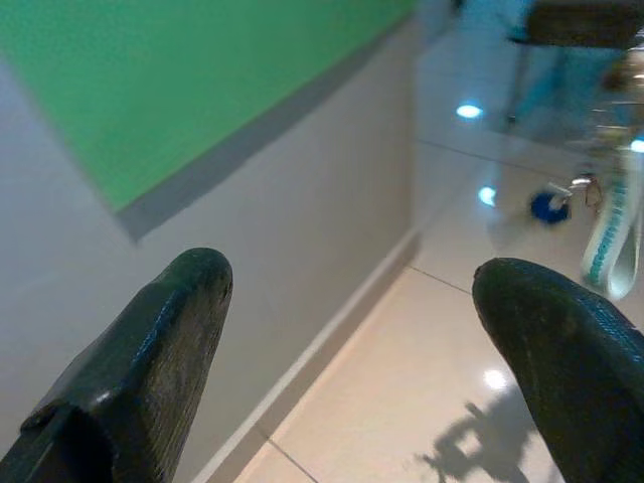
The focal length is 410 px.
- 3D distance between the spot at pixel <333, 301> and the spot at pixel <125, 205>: 53.8 cm
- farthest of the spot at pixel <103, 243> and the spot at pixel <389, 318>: The spot at pixel <389, 318>
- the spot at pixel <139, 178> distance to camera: 39.3 cm
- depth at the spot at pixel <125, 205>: 39.2 cm
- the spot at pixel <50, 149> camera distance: 34.0 cm
